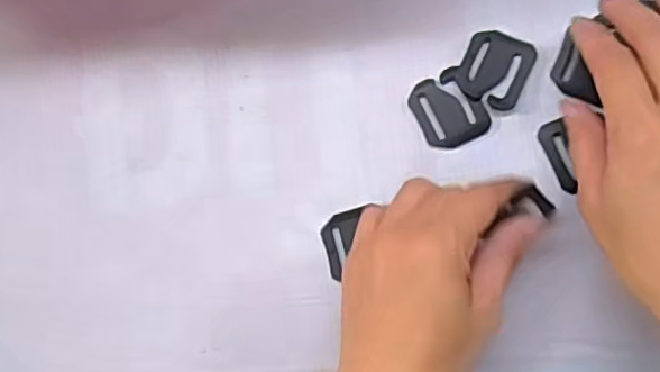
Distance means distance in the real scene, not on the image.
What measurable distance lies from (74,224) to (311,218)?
13.5 cm

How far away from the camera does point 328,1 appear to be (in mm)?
375

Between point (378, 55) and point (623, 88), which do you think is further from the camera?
point (378, 55)

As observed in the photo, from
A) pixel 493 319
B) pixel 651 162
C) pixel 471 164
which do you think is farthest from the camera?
pixel 471 164

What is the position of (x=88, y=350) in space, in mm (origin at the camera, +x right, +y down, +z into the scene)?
(-136, 92, 399)

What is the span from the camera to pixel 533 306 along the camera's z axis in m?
0.36

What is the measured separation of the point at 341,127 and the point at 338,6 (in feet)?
0.21

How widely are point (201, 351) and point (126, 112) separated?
0.455 ft

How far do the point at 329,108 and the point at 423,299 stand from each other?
0.429 ft

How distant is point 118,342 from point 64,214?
0.08 m

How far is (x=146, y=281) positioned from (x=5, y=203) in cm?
9.4

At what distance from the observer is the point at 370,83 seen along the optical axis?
0.38 meters

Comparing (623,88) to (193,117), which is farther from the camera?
(193,117)

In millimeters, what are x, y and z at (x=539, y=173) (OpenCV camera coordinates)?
(110, -6, 365)

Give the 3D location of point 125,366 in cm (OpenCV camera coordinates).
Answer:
(-11.4, 10.1, 39.4)

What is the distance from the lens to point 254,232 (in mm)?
382

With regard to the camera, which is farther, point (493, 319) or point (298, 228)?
point (298, 228)

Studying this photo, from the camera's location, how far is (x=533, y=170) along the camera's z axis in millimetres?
365

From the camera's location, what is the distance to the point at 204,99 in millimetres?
386

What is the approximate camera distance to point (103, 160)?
0.40m

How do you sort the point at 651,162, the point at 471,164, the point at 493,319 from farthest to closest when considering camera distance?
the point at 471,164 > the point at 493,319 > the point at 651,162

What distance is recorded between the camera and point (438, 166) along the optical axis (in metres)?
0.37

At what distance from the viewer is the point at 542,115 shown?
0.36m
